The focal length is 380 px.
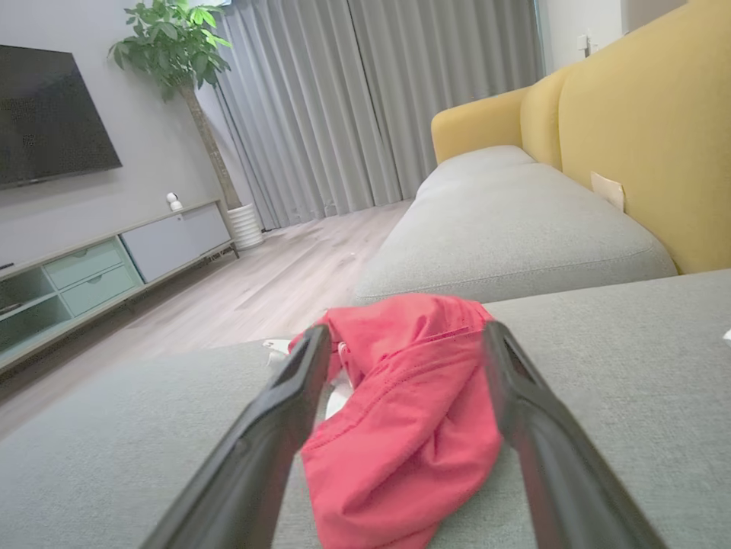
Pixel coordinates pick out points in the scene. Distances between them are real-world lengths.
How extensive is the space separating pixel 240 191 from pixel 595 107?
3.649 m

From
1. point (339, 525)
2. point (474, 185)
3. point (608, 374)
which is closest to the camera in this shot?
point (339, 525)

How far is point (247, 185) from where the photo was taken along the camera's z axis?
419.9 centimetres

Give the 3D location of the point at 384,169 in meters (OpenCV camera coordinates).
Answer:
(0.197, -1.019, 3.766)

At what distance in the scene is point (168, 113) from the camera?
3.344m

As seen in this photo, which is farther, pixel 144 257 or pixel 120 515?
pixel 144 257

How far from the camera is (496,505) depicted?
187 mm

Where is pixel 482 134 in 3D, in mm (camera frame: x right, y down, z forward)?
(820, -976, 2640)

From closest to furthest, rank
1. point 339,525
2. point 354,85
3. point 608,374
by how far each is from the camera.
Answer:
point 339,525 < point 608,374 < point 354,85

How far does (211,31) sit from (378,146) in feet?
5.468

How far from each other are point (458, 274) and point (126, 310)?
2.600 meters

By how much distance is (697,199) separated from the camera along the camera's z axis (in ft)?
1.616

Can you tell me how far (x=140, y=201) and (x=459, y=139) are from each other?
237.3 centimetres

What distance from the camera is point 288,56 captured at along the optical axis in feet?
11.996

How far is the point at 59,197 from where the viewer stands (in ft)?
7.883

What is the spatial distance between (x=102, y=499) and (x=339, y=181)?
3816 millimetres

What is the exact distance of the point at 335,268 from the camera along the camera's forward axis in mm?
2138

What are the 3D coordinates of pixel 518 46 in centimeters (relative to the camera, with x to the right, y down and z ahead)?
(127.5, -189.9, 314.6)

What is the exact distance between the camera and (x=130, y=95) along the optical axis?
301.8 cm

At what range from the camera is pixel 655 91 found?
23.15 inches

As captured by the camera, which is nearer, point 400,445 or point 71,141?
point 400,445

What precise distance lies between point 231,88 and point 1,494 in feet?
13.749
